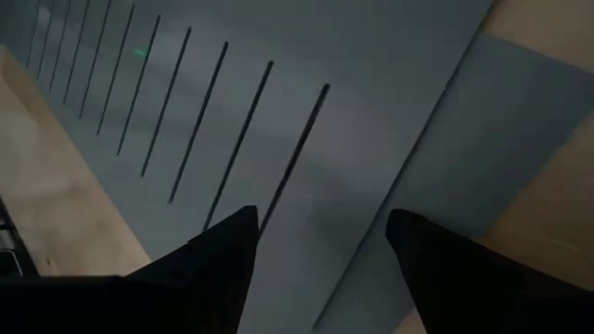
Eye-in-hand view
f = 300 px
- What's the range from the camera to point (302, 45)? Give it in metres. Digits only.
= 0.129
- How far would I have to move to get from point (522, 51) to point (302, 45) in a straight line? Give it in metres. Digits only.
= 0.079
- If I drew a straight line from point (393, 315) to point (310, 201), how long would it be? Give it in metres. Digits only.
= 0.052
